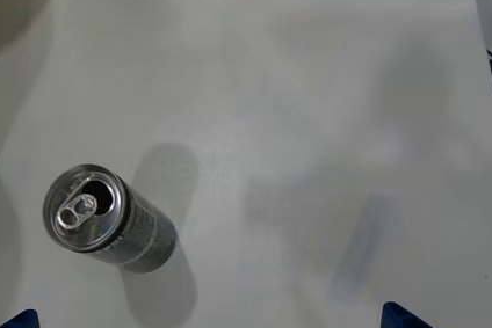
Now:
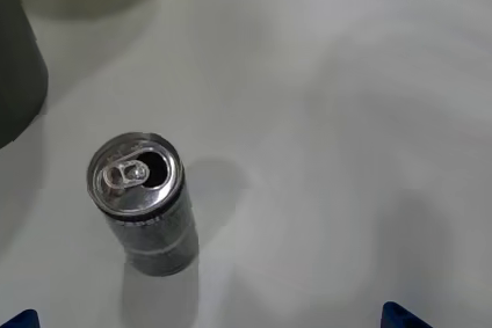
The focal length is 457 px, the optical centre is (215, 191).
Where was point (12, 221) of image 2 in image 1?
[10, 273]
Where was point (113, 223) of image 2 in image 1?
[88, 254]
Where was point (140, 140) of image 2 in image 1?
[77, 174]
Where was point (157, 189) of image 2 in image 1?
[109, 212]
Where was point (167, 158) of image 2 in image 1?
[106, 180]
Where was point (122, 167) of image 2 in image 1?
[71, 206]
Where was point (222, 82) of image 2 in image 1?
[140, 68]
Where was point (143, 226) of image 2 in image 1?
[111, 248]
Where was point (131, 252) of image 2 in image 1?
[119, 265]
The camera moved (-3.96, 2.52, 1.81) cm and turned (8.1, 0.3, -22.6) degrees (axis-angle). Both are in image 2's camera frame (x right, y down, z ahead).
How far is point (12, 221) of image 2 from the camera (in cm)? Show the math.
Match in image 1: (10, 273)
Lens distortion: small
With the camera's turn undone = (10, 273) rotated by (-8.1, -0.3, 22.6) degrees = (-26, 251)
Disparity in x = -26 - 12 = -38 px
Pixels from centre = -26 - 215 = -241 px
Depth = (focal length * move right - pixels from centre * move ahead) / disparity = (457 * (-3.96) - (-241) * 1.81) / (-38) = (-1809.72 - (-436.21)) / (-38) = -1373.51 / (-38) = 36.1 cm
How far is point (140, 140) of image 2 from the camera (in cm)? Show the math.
Match in image 1: (77, 174)
Lens distortion: small
With the camera's turn undone = (77, 174) rotated by (-8.1, -0.3, 22.6) degrees = (79, 185)
Disparity in x = 79 - 140 = -61 px
Pixels from centre = 79 - 215 = -136 px
Depth = (focal length * move right - pixels from centre * move ahead) / disparity = (457 * (-3.96) - (-136) * 1.81) / (-61) = (-1809.72 - (-246.16)) / (-61) = -1563.56 / (-61) = 25.6 cm
